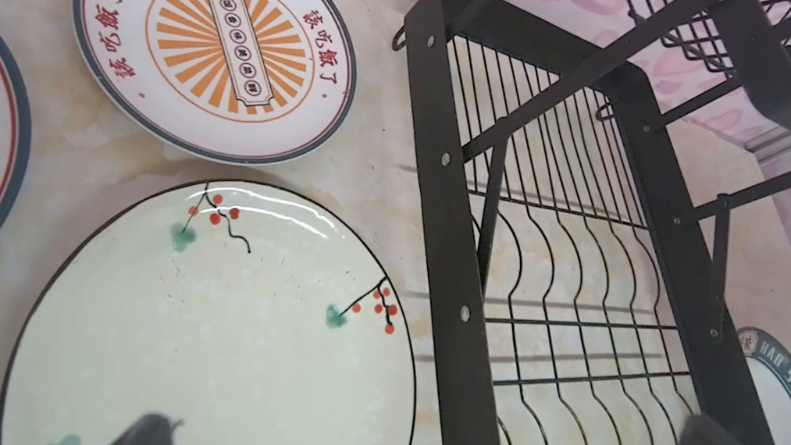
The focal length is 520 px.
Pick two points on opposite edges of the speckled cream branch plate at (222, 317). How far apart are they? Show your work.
Real span ≈ 19.8 cm
Edges: (1, 398), (415, 398)
Apparent span = 415 - 1 = 414 px
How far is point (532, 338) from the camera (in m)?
0.404
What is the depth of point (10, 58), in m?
0.258
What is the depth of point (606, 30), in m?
0.631
